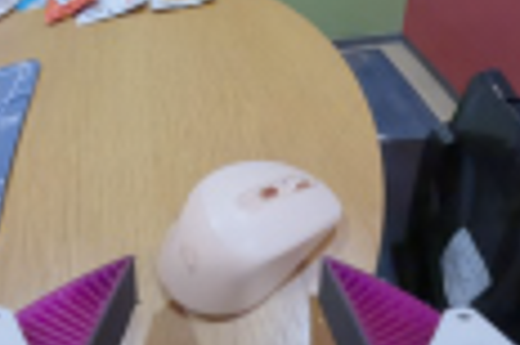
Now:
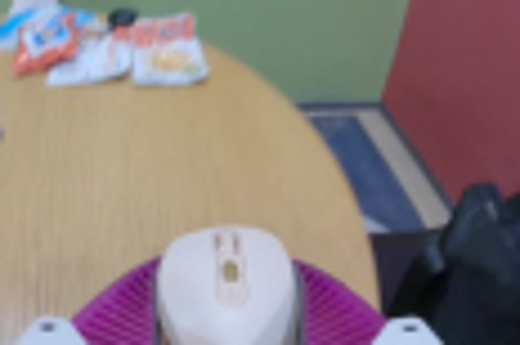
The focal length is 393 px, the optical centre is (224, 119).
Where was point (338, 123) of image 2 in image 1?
[364, 57]
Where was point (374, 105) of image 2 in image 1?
[396, 37]
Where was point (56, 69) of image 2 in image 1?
[82, 13]
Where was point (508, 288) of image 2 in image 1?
[517, 150]
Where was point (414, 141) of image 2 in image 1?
[439, 66]
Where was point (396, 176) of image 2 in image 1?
[426, 102]
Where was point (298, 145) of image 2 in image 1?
[299, 36]
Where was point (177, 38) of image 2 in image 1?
out of view
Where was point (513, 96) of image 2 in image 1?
out of view
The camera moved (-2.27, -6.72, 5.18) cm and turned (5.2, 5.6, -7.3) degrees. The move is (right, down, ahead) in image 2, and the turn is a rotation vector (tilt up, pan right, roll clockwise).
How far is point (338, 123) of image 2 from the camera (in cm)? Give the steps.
Match in image 1: (364, 57)
Lens distortion: too large to triangulate
Depth by eye ≈ 164.6 cm
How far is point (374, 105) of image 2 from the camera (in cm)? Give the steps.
Match in image 1: (396, 37)
Lens distortion: too large to triangulate
Depth by eye ≈ 173.8 cm
